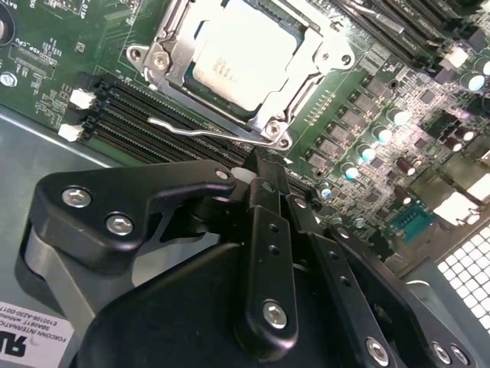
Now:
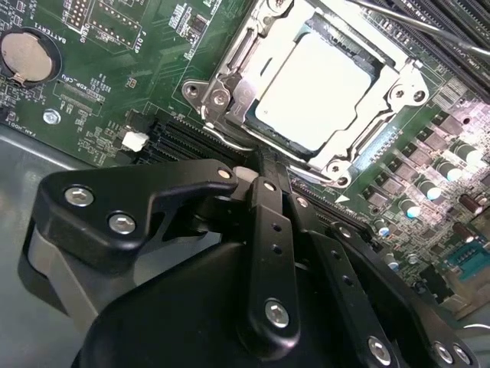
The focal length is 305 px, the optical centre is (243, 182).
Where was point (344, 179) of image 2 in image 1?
[286, 142]
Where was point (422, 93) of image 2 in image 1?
[348, 57]
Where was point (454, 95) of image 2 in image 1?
[379, 59]
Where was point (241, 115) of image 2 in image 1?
[180, 76]
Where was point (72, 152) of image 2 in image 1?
[30, 114]
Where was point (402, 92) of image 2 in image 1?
[327, 55]
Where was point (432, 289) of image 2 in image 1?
[376, 250]
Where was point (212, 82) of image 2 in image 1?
[152, 45]
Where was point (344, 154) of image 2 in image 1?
[282, 116]
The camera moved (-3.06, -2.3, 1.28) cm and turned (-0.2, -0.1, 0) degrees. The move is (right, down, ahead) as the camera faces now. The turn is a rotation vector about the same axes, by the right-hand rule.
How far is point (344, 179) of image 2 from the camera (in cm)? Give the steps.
Match in image 1: (286, 142)
Lens distortion: small
Corrected for the turn = (286, 142) rotated by (0.2, 0.1, 0) degrees = (287, 141)
Parallax in x = 287 - 344 = -57 px
Pixels from centre = 287 - 243 = 44 px
Depth = (focal length × move right - pixels from centre × move ahead) / parallax = (305 × (-3.06) - 44 × 1.28) / (-57) = (-933.3 - 56.32) / (-57) = -989.62 / (-57) = 17.4 cm
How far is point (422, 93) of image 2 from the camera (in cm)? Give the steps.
Match in image 1: (348, 57)
Lens distortion: small
Corrected for the turn = (348, 57) rotated by (0.2, 0.1, 0) degrees = (349, 56)
Parallax in x = 349 - 422 = -73 px
Pixels from centre = 349 - 243 = 106 px
Depth = (focal length × move right - pixels from centre × move ahead) / parallax = (305 × (-3.06) - 106 × 1.28) / (-73) = (-933.3 - 135.68) / (-73) = -1068.98 / (-73) = 14.6 cm
